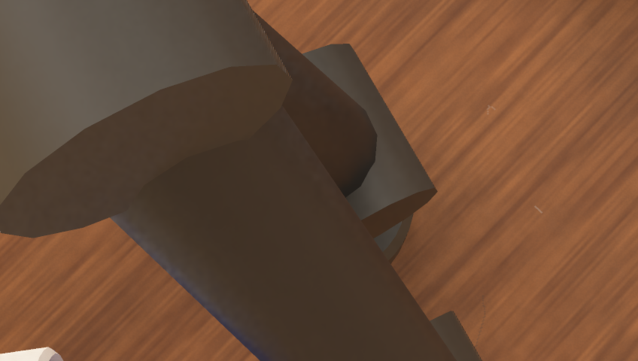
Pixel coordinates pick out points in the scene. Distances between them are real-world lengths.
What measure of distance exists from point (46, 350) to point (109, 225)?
142 mm

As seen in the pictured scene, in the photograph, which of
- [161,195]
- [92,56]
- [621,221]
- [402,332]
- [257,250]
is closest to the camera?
[92,56]

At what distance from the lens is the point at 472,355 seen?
38.1 centimetres

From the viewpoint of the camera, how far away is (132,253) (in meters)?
0.518

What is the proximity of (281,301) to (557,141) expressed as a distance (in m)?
0.299

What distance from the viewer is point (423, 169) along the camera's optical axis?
15.91 inches

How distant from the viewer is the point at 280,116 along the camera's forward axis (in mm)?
238

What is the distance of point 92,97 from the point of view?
17.2cm

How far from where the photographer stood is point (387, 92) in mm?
534

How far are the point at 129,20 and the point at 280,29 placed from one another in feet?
1.212

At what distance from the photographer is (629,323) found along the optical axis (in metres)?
0.509

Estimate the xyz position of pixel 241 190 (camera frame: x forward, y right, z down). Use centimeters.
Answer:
(22.7, -1.6, 0.2)

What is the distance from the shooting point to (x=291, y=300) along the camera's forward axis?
0.260 metres

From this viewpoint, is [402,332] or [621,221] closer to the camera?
[402,332]

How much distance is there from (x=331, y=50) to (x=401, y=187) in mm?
56

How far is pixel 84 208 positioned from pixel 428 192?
21.5 centimetres

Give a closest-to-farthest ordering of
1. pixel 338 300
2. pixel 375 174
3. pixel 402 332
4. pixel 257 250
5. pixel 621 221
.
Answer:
1. pixel 257 250
2. pixel 338 300
3. pixel 402 332
4. pixel 375 174
5. pixel 621 221

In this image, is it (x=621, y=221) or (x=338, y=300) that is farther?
(x=621, y=221)

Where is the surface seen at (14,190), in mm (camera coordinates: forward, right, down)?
(180, -48, 2)

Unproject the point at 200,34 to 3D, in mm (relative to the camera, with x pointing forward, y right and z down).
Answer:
(180, -19, -23)

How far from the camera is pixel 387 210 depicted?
1.296ft

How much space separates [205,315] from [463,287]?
0.118 meters

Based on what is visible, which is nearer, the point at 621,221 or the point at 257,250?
the point at 257,250
